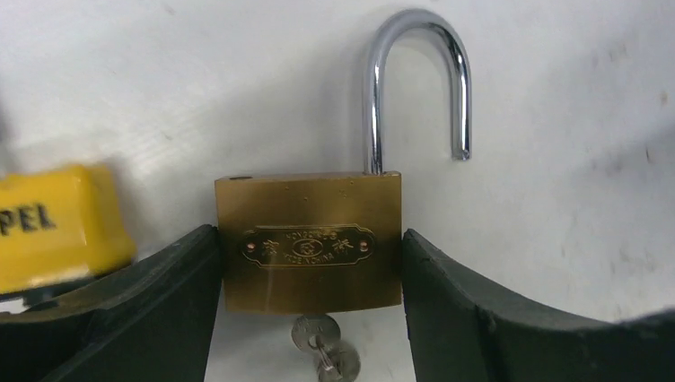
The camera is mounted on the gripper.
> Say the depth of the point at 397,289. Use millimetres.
Approximately 142 millimetres
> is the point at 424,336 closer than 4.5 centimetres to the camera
No
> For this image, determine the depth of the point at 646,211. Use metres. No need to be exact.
Approximately 0.20 metres
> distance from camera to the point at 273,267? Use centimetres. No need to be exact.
Approximately 14 centimetres
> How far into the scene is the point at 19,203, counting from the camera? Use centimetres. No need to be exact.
Approximately 11 centimetres
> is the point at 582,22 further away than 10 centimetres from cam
Yes
